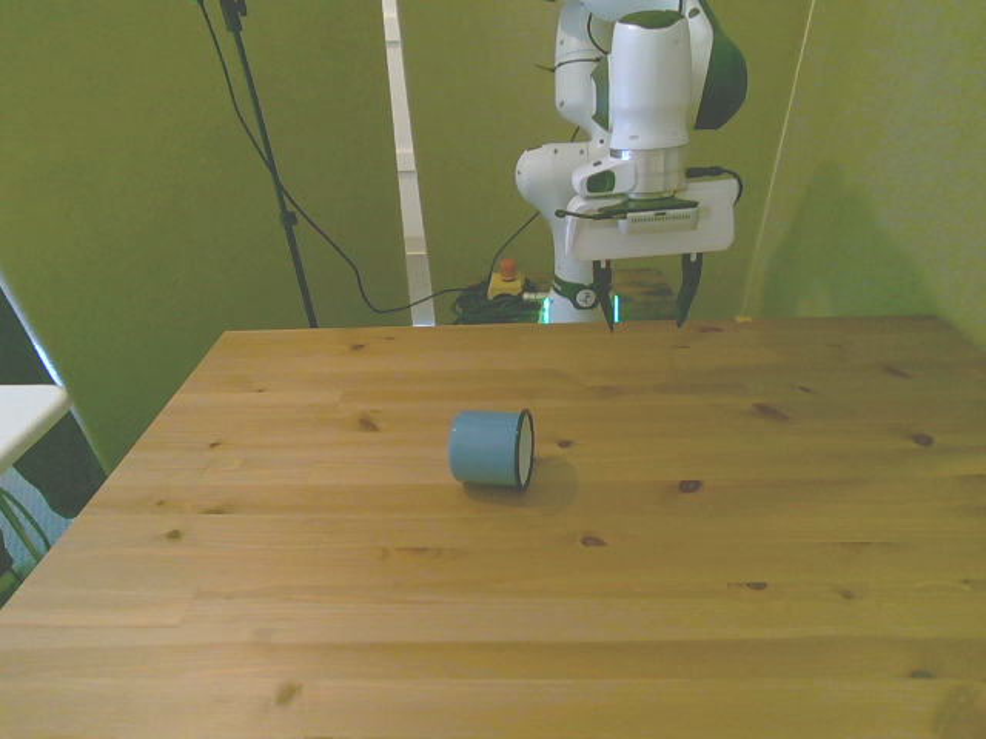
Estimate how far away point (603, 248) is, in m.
0.72
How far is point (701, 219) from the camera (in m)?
0.70
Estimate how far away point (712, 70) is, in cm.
68.6
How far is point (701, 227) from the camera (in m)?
0.70
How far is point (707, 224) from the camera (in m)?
0.70
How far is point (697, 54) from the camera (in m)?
0.69
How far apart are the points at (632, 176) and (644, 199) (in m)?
0.03
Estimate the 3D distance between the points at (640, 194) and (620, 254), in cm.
7.9
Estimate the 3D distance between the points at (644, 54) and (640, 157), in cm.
9.8
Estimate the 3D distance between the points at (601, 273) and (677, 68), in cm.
23.3
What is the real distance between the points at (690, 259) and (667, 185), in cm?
10.7
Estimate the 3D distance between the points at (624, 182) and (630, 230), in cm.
6.3
